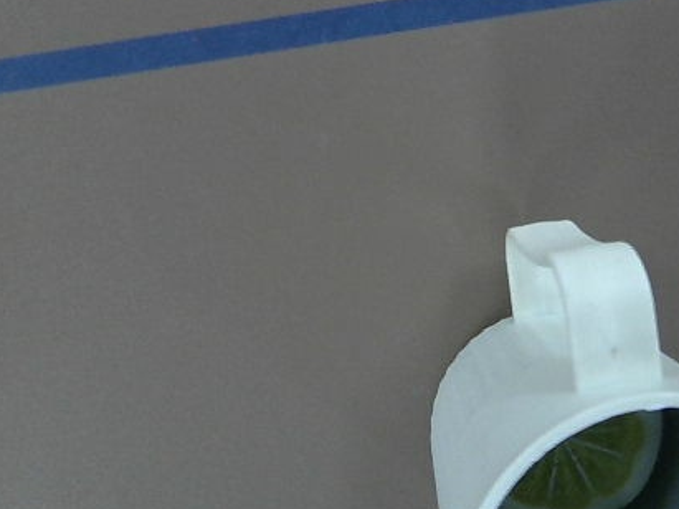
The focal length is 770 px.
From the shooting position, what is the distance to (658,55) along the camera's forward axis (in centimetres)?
22.6

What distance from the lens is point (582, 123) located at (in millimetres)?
230

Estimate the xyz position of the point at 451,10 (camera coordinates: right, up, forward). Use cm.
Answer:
(3.4, 7.4, 22.7)

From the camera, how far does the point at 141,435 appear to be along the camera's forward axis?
250mm

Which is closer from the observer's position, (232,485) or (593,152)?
(593,152)

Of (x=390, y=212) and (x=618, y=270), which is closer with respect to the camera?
(x=618, y=270)

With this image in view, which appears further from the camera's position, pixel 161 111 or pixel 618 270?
pixel 161 111

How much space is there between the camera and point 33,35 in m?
0.235

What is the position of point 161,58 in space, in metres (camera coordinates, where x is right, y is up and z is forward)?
(-0.053, 0.059, 0.234)

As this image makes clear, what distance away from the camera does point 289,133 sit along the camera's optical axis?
0.235m

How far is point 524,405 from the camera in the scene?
16.5cm

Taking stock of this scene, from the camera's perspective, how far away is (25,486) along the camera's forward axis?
254 millimetres

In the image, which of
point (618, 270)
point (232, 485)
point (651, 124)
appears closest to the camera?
point (618, 270)

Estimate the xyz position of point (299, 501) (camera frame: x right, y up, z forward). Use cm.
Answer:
(-1.2, -7.8, 25.1)

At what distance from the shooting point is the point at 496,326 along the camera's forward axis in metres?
0.233

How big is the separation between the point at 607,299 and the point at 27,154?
0.176 meters

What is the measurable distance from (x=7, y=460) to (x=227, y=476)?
0.223 feet

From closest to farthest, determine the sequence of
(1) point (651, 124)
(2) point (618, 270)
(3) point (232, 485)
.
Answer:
(2) point (618, 270) < (1) point (651, 124) < (3) point (232, 485)

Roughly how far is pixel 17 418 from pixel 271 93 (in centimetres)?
12.8

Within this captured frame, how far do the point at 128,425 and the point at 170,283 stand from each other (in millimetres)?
47

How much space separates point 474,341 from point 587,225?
0.050 metres

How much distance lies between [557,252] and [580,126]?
8.1cm

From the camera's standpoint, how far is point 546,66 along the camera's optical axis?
22.8 centimetres
